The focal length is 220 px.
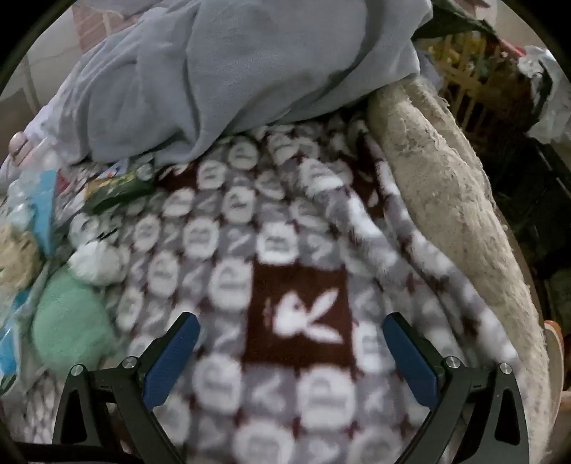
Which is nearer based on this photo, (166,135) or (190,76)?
(190,76)

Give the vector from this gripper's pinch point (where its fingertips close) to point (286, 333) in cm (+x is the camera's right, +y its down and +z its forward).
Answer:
(-0.1, 0.2, -2.9)

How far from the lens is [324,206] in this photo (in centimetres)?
12.0

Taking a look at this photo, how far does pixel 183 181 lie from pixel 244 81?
8.9 centimetres

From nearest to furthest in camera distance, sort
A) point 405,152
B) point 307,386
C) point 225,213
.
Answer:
point 307,386 → point 405,152 → point 225,213

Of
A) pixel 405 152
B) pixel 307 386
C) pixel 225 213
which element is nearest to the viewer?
pixel 307 386

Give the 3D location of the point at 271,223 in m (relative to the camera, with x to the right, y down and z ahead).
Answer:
(-0.010, -0.017, 0.131)

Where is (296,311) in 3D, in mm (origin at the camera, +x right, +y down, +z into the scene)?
(4, 29, 106)

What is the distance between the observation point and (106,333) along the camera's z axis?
101 mm

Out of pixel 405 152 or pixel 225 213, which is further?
pixel 225 213

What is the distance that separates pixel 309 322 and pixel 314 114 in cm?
14.7

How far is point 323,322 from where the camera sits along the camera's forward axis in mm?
103

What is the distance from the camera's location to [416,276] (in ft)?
0.30

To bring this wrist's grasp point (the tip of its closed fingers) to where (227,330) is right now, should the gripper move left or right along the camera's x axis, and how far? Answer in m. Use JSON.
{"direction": "left", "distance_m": 0.031}

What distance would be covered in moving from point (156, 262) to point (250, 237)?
65mm

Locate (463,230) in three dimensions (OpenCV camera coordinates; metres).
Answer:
(0.084, -0.011, 0.080)

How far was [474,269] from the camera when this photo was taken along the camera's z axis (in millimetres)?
73

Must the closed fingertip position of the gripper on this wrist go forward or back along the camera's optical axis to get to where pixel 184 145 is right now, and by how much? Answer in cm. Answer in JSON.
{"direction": "forward", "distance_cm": 3.0}

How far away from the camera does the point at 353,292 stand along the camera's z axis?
111 mm

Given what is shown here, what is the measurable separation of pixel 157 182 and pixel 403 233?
0.18 meters

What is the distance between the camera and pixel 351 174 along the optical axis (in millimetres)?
141

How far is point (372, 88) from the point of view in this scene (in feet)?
0.36

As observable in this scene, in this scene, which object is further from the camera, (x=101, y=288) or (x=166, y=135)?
(x=166, y=135)

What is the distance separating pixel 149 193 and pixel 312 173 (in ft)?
0.41

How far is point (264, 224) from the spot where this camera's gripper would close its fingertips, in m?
0.06

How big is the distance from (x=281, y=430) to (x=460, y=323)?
0.300 ft

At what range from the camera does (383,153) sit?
0.12m
